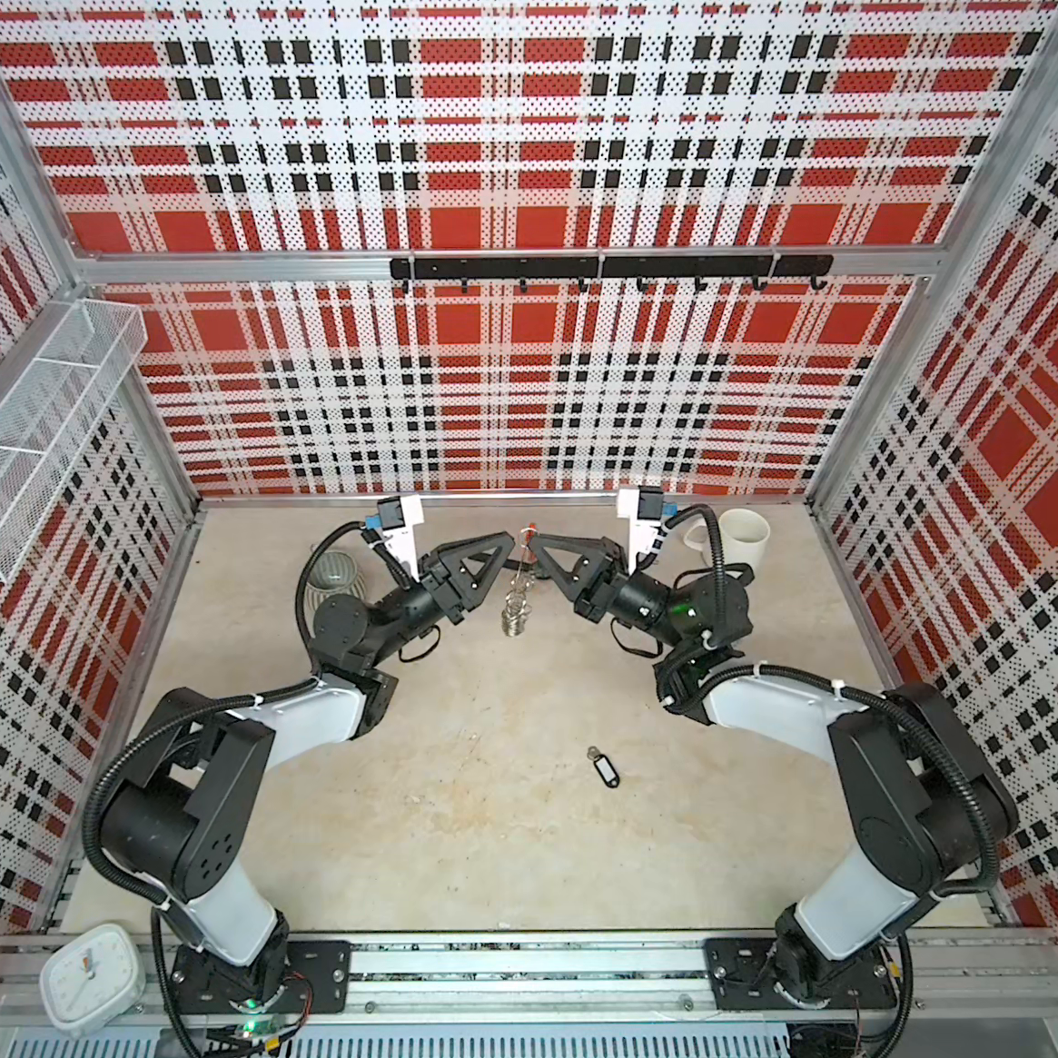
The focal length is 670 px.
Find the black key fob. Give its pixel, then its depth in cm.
(600, 762), 90.9 cm
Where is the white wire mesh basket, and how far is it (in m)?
(84, 364), 0.822 m
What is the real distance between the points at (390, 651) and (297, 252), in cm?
58.6
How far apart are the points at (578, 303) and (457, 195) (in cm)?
23.7
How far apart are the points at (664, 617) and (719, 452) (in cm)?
63.3
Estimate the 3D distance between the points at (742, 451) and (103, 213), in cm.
106.7
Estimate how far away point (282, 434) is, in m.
1.188
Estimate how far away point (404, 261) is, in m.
0.902
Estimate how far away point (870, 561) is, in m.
1.130
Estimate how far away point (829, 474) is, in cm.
120.6
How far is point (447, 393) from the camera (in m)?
1.133
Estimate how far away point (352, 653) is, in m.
0.648
